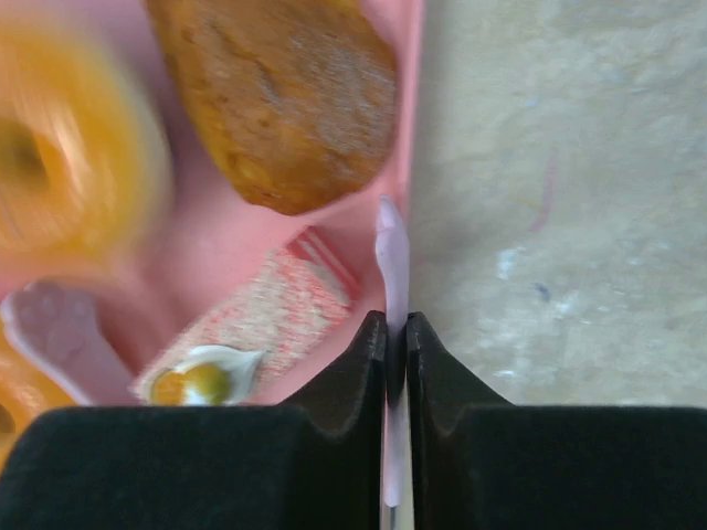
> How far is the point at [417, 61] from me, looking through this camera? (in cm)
14.3 cm.
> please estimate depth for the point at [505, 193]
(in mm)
154 mm.
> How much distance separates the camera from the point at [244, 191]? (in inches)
5.8 in.
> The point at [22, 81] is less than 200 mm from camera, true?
Yes.
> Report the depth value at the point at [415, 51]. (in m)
0.142 m.
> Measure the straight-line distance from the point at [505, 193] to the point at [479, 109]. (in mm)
28 mm.
